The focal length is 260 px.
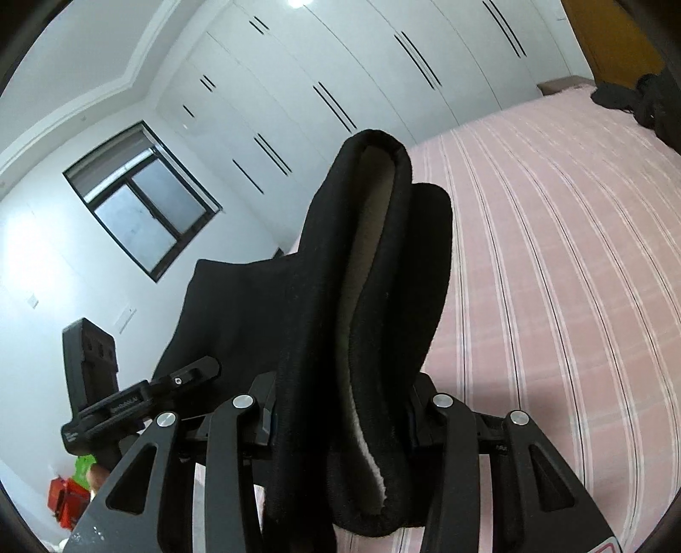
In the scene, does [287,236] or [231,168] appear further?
[287,236]

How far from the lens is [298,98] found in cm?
169.5

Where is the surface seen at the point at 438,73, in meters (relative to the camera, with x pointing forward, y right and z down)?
(1.322, 0.673, -1.486)

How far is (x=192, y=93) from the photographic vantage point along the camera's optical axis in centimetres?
169.4

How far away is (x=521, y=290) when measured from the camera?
384 millimetres

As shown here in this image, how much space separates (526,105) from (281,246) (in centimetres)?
275.4

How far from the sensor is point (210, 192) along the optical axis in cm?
237.6

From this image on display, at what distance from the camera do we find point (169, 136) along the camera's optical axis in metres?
1.996

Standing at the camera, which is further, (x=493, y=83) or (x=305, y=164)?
(x=305, y=164)

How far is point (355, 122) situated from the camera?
5.830 ft

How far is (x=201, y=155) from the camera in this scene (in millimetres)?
2247

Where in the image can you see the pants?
(384,272)

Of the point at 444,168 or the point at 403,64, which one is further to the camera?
the point at 403,64

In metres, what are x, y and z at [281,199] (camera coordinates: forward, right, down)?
(2.503, -0.608, -0.850)

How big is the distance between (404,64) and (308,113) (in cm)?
86.2

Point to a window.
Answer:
(139, 200)

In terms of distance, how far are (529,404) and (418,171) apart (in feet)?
3.174

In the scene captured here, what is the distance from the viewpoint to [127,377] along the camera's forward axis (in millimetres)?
1378

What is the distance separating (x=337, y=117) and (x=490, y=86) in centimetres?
122.3
